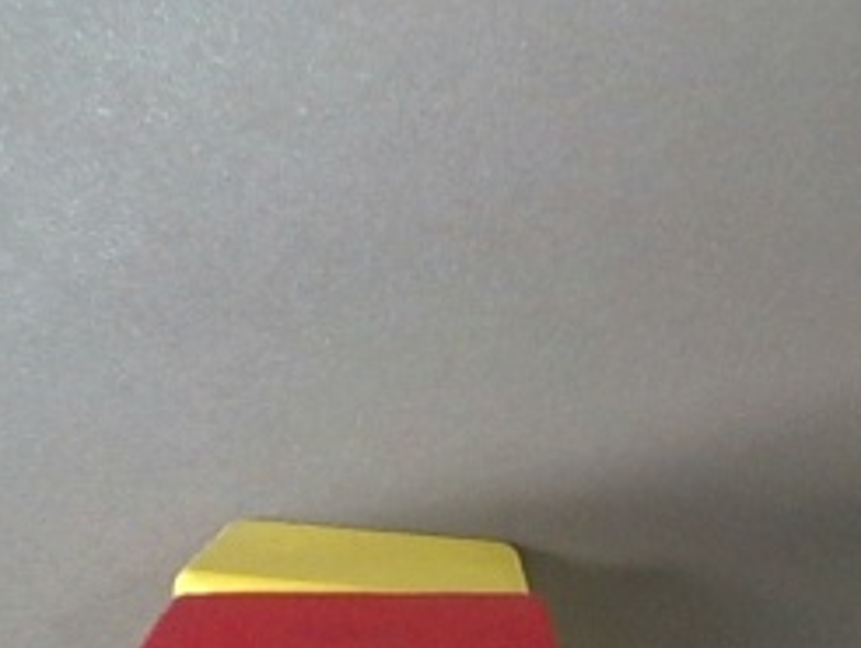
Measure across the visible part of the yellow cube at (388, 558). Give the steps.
Real span ~ 5.3 cm
Edges: (194, 558), (519, 558)
Span in pixels = 519 - 194 = 325 px
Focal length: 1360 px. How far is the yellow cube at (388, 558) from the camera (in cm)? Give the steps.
Distance from the camera = focal length * real span / span in pixels = 1360 * 5.3 / 325 = 22.2 cm
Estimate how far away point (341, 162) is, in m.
0.23
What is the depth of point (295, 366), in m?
0.23
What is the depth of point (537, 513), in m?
0.23
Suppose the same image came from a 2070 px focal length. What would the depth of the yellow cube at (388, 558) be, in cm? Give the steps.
Distance from the camera = focal length * real span / span in pixels = 2070 * 5.3 / 325 = 33.8 cm
